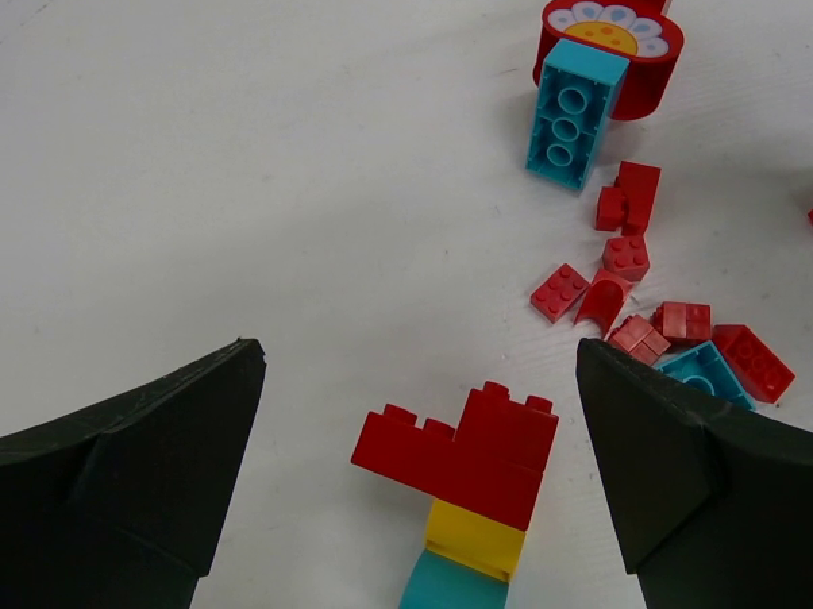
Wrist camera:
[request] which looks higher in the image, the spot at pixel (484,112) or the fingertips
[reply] The spot at pixel (484,112).
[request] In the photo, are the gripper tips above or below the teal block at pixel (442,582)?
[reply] Above.
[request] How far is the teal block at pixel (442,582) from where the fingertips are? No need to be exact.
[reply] Approx. 8 cm.
